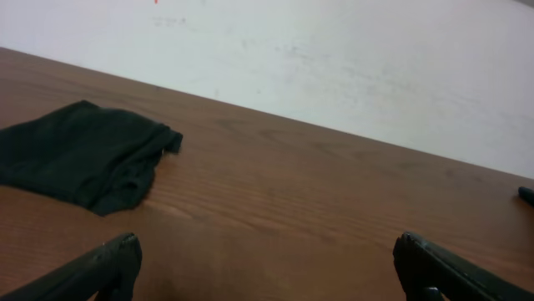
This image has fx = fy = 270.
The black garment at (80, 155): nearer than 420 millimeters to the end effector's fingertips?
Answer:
Yes
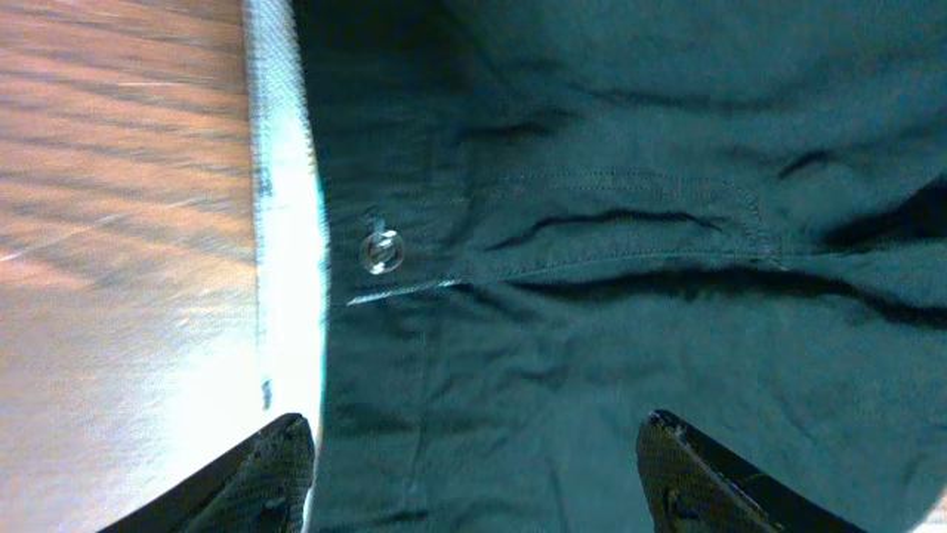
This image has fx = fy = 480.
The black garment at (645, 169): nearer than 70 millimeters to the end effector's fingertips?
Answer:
No
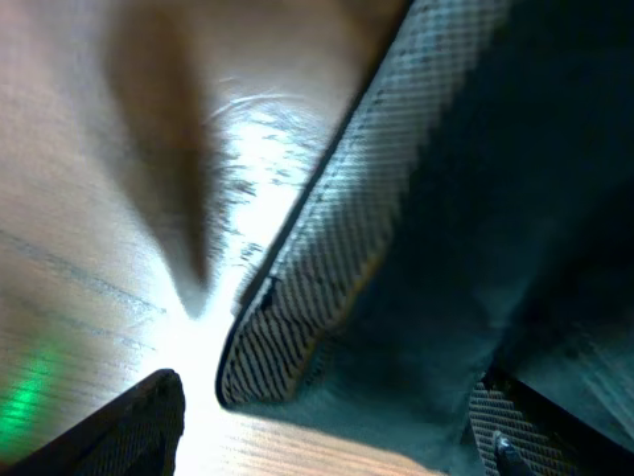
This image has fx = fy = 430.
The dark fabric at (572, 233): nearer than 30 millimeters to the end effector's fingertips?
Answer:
No
